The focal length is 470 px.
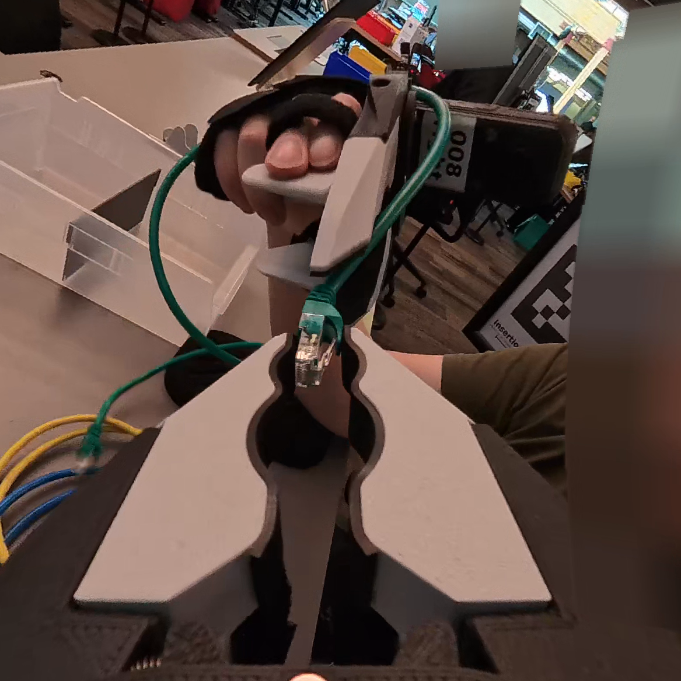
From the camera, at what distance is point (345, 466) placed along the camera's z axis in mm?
504

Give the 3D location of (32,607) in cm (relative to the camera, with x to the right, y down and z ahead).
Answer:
(-4.2, 3.6, 5.9)

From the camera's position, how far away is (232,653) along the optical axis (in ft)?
1.02

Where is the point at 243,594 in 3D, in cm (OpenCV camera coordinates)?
(-1.5, 3.9, 6.8)

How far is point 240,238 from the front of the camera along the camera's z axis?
0.63 meters

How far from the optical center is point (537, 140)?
0.25m

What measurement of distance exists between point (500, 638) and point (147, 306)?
18.55 inches

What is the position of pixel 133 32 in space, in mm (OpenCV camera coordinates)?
(-1456, -2126, 3405)

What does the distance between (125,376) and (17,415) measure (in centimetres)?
9.8

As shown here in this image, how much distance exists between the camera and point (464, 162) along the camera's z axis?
27.1 centimetres

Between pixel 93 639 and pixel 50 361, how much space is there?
41.3 centimetres

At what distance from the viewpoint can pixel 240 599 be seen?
6.8 cm

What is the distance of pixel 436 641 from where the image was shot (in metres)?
0.06

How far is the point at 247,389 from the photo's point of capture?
105 millimetres

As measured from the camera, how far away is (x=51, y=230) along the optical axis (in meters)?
0.43
